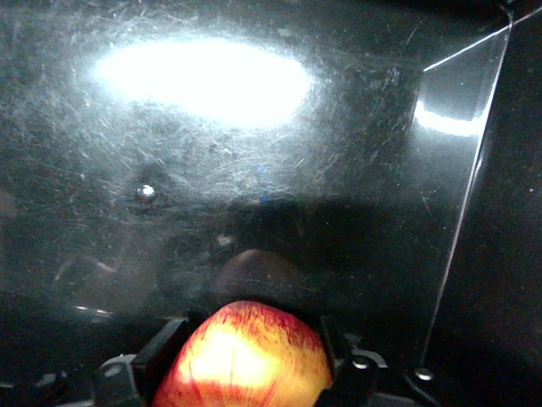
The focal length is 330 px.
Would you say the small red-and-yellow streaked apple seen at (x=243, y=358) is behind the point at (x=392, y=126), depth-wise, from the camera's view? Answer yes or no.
no
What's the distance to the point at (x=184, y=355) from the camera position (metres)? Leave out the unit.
0.125
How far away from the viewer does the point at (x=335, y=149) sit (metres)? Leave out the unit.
0.146
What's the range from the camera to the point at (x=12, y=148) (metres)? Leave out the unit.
0.146
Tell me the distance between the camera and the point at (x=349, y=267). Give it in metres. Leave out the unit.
0.156
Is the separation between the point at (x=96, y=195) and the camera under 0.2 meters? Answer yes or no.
yes
